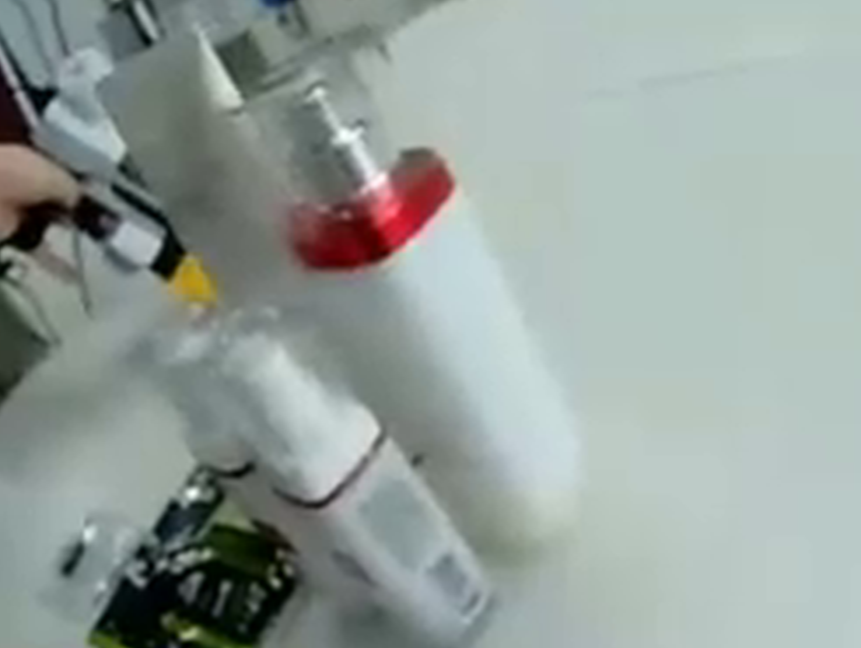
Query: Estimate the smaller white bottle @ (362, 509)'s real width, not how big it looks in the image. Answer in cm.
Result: 3.2 cm.
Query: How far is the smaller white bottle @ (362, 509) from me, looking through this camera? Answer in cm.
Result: 17.7 cm.
